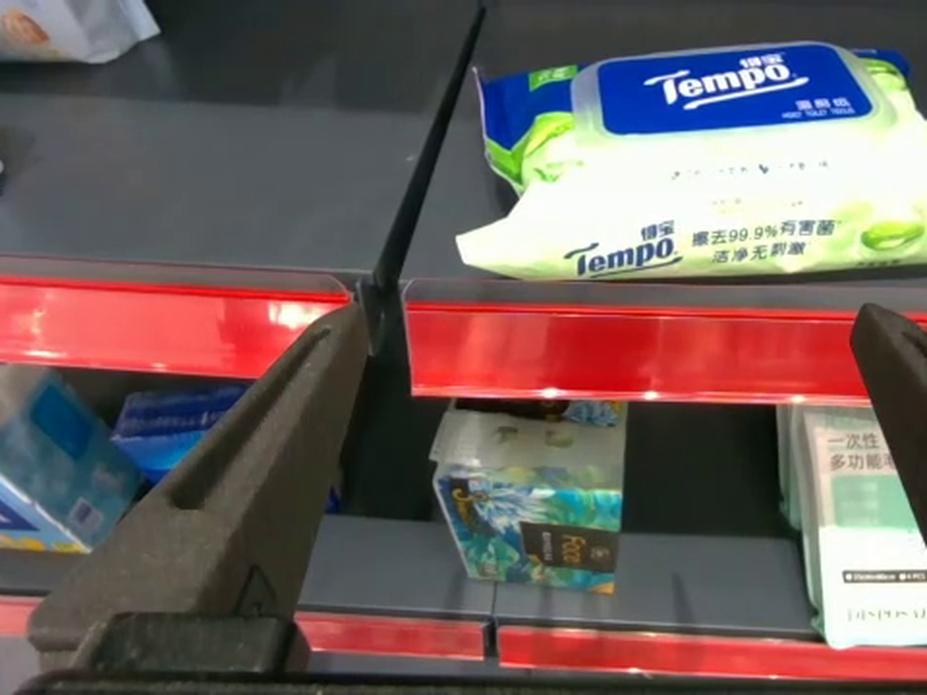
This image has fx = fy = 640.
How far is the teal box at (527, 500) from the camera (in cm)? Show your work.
Physical size ~ 13.2 cm
Edges: (438, 497), (620, 505)
Apparent size = sqrt((620 - 438)**2 + (505 - 497)**2) = 182 px
Depth = focal length * physical size / apparent size = 640 * 13.2 / 182 = 46.4 cm
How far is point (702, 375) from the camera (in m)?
0.244
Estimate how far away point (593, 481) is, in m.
0.441
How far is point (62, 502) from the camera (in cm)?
56.0
